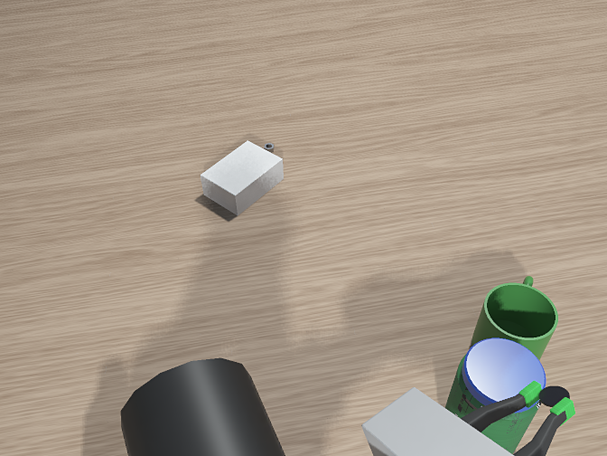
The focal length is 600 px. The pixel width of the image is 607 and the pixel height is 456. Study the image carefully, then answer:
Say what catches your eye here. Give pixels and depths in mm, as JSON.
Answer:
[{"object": "box", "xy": [242, 177], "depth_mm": 918}, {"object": "mug", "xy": [518, 316], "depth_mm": 767}, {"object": "jar", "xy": [495, 382], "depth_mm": 580}, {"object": "coin", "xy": [553, 395], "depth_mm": 498}]

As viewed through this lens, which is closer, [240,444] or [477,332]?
[240,444]

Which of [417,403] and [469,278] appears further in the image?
[469,278]

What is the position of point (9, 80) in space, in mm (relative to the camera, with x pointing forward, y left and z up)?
(1205, 606, 305)

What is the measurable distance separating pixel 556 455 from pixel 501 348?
0.159 meters

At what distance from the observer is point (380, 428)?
49.7 centimetres

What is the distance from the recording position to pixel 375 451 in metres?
0.512

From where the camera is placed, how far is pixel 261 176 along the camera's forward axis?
92.4cm

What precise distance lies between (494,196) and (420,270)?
19.5 centimetres

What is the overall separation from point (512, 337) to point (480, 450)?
0.845 ft

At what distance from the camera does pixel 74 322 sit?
2.588 feet

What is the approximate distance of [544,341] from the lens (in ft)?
2.254

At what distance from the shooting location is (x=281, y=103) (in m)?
1.125

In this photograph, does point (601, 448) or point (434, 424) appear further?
point (601, 448)

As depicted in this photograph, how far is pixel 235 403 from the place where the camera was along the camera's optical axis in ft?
1.051

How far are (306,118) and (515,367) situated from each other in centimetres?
63.4

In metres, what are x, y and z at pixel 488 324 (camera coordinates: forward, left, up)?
(0.701, -0.210, -0.110)

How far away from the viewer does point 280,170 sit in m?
0.959
